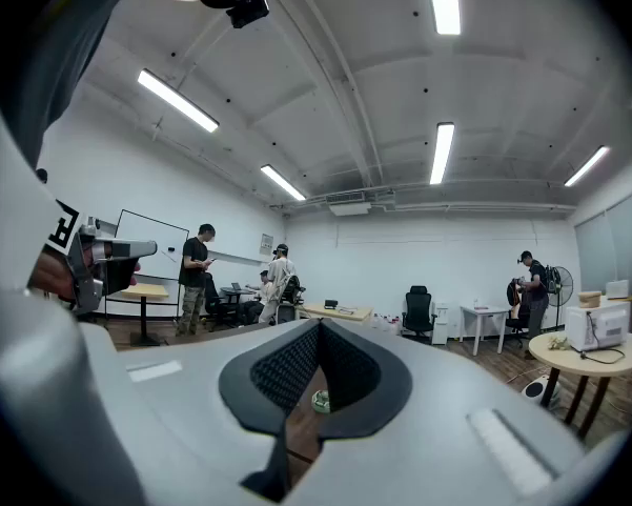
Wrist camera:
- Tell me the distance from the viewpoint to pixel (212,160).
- 111.1 inches
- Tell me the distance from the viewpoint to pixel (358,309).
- 94.9 inches
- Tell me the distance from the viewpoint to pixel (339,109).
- 66.6 inches
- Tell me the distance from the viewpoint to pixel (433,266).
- 118.9 inches
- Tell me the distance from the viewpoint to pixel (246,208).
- 152.5 inches
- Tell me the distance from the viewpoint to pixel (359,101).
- 61.8 inches
